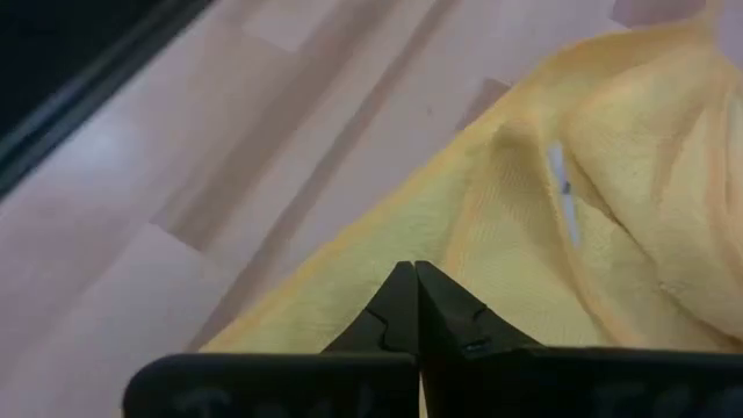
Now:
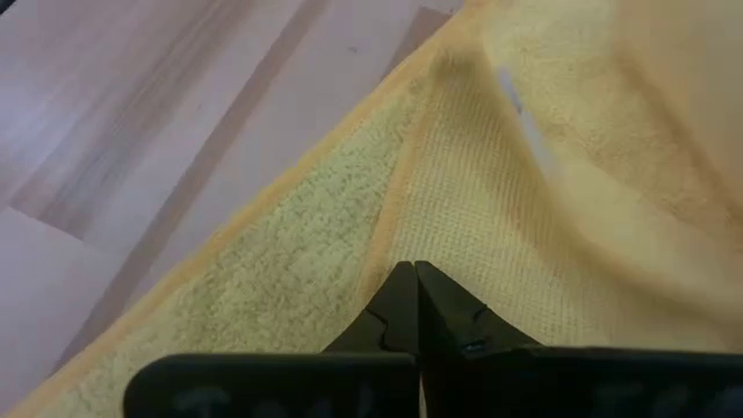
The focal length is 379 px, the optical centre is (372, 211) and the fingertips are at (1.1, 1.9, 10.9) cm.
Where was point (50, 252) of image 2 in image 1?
[180, 263]
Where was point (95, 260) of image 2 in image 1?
[214, 273]
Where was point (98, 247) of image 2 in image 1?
[216, 262]
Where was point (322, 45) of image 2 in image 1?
[403, 106]
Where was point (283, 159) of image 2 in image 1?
[369, 202]
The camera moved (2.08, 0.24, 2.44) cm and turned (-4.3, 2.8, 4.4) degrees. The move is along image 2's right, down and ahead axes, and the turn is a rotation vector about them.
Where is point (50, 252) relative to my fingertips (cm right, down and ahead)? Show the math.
Same point in image 1: (180, 263)
Lens distortion: small
Without the rotation = (180, 263) rotated by (4.3, -2.8, -4.4) degrees = (162, 251)
Disparity in x = 162 - 50 = 112 px
Pixels from centre = 162 - 372 = -210 px
Depth = (focal length * move right - pixels from centre * move ahead) / disparity = (379 * 2.08 - (-210) * 2.44) / 112 = (788.32 - (-512.4)) / 112 = 1300.72 / 112 = 11.6 cm
Right of the camera: about -10.0 cm
Down from the camera: about 1.3 cm
From the fingertips = (right, down, depth) - fingertips = (-10.0, 1.3, 11.6) - (1.1, 1.9, 10.9) = (-11.1, -0.6, 0.7) cm
Is that point where the fingertips would close? no
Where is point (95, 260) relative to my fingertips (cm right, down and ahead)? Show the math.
Same point in image 1: (214, 273)
Lens distortion: small
Without the rotation = (214, 273) rotated by (4.3, -2.8, -4.4) degrees = (198, 258)
Disparity in x = 198 - 95 = 103 px
Pixels from centre = 198 - 372 = -174 px
Depth = (focal length * move right - pixels from centre * move ahead) / disparity = (379 * 2.08 - (-174) * 2.44) / 103 = (788.32 - (-424.56)) / 103 = 1212.88 / 103 = 11.8 cm
Right of the camera: about -8.8 cm
Down from the camera: about 1.6 cm
From the fingertips = (right, down, depth) - fingertips = (-8.8, 1.6, 11.8) - (1.1, 1.9, 10.9) = (-9.9, -0.3, 0.9) cm
Is that point where the fingertips would close? no
